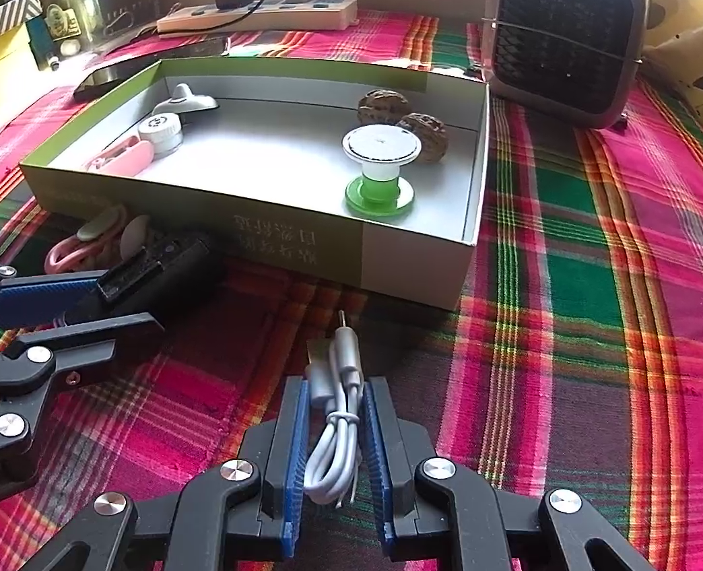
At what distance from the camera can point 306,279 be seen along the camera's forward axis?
0.17m

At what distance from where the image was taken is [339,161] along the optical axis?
0.22 metres

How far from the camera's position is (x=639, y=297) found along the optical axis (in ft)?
0.52

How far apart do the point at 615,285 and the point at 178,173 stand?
23.3 cm

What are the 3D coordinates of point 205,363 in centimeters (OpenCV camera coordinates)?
(-5.2, 2.8, 14.1)

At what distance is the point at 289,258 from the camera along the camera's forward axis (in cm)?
15.9

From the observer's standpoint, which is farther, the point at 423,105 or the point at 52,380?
the point at 423,105

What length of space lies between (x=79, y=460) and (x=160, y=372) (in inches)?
1.82

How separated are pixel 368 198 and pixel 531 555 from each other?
0.16 metres

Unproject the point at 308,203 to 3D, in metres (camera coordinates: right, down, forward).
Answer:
(-0.020, -0.039, 0.194)

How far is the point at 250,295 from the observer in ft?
0.52

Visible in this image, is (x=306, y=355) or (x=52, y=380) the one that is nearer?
(x=52, y=380)

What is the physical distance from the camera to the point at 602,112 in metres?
0.23

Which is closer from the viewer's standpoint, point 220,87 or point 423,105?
point 423,105

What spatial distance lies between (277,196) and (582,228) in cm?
15.6

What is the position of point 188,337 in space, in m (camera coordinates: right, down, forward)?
(-0.061, 0.020, 0.147)

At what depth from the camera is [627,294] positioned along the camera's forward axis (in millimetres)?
161

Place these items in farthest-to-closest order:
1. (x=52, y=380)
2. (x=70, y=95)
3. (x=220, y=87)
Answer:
(x=70, y=95), (x=220, y=87), (x=52, y=380)

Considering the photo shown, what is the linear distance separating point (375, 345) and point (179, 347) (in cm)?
7.3

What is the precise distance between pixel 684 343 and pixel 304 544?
17.7cm

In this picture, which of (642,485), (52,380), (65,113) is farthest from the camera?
(65,113)

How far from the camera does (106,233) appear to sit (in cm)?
15.5

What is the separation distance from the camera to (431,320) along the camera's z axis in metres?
0.15
